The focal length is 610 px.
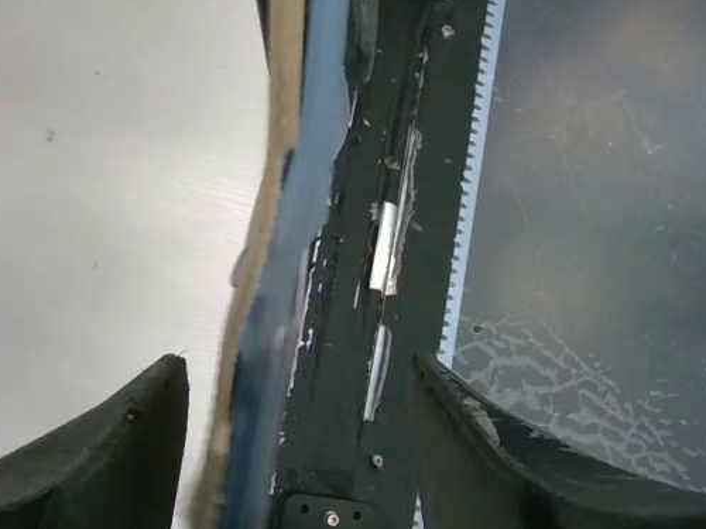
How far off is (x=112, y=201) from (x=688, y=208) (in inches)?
20.31

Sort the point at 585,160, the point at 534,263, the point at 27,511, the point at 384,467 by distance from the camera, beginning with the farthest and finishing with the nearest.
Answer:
the point at 585,160
the point at 534,263
the point at 384,467
the point at 27,511

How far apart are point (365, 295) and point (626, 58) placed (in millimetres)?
351

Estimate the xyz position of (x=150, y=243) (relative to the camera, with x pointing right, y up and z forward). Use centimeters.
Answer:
(-13.9, 1.4, 40.9)

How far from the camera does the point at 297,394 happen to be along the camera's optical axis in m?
0.43

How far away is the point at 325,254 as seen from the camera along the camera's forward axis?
0.46 m

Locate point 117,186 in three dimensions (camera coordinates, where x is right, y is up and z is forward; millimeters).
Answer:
(-160, 53, 406)

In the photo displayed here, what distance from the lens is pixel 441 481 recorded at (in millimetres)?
110

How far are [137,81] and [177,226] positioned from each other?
0.11 meters

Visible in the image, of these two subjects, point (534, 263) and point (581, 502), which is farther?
point (534, 263)

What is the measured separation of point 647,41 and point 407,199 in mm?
311

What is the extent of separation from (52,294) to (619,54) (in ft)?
1.75

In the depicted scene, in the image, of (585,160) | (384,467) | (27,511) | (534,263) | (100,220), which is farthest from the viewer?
(585,160)

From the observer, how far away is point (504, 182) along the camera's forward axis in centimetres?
52.4

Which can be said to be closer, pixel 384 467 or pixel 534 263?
pixel 384 467

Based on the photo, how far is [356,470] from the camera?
440mm

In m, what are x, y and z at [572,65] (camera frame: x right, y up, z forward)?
(0.195, 0.177, 0.570)

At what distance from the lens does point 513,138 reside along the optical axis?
53.4 cm

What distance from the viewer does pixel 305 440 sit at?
430 mm

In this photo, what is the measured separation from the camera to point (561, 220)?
1.777ft

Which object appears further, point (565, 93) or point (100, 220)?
point (565, 93)

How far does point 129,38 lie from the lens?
0.42 metres

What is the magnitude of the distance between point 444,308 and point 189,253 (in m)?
0.20
